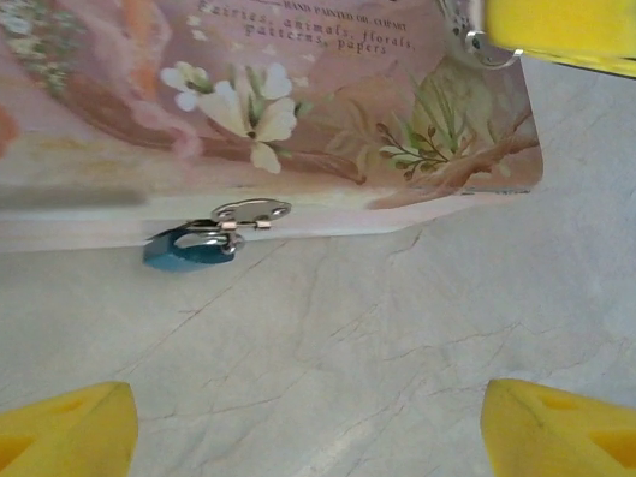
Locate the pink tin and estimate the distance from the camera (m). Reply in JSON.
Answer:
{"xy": [289, 58], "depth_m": 0.133}

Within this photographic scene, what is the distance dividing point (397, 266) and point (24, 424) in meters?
0.197

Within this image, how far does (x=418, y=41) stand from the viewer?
0.161 m

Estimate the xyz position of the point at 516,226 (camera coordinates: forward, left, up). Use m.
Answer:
(0.303, -0.126, 0.008)

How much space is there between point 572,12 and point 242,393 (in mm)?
171

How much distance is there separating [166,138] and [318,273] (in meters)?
0.125

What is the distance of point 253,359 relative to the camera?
0.199 m

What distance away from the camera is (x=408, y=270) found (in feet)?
0.823

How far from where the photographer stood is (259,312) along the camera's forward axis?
0.204 m

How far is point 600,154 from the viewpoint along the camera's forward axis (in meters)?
0.373

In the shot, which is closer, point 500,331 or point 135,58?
point 135,58

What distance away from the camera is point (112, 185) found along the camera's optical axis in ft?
0.333

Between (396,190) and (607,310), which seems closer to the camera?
(396,190)

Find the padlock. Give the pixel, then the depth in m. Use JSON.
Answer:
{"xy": [183, 248], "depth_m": 0.143}

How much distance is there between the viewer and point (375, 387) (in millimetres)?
227

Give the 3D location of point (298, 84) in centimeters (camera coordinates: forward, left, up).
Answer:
(13.3, 0.5, 4.4)

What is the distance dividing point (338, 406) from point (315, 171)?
0.419ft

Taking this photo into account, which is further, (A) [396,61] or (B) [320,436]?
(B) [320,436]

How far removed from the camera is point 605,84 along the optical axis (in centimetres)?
40.0
